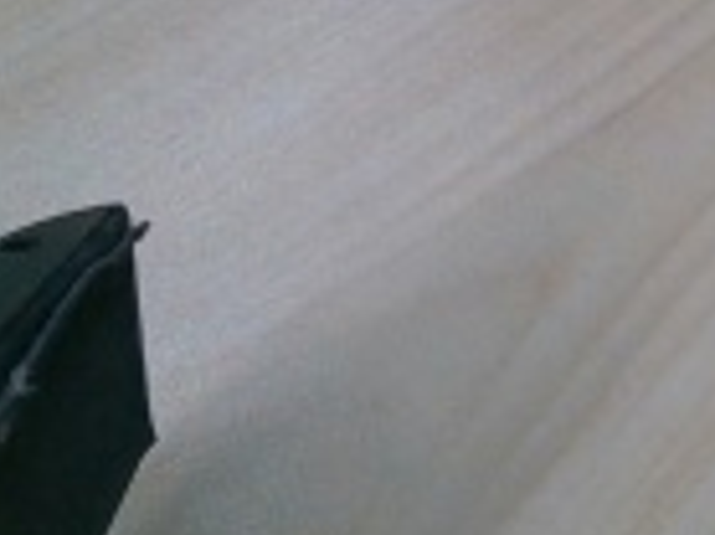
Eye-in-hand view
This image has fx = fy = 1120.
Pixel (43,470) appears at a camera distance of eight centimetres.
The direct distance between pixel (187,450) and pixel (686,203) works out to eight centimetres.
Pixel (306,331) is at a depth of fourteen centimetres.
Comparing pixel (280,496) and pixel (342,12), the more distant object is pixel (342,12).
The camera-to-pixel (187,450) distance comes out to thirteen centimetres.
